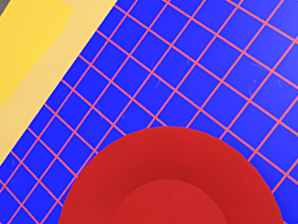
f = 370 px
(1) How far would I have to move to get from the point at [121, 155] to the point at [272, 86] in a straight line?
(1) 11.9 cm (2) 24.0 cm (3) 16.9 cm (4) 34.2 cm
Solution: 1
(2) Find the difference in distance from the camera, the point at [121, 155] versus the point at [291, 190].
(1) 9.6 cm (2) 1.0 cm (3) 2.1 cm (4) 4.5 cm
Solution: 4
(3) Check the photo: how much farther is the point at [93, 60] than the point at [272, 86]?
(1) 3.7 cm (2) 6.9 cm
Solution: 2
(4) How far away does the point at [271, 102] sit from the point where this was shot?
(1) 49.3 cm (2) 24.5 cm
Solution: 2
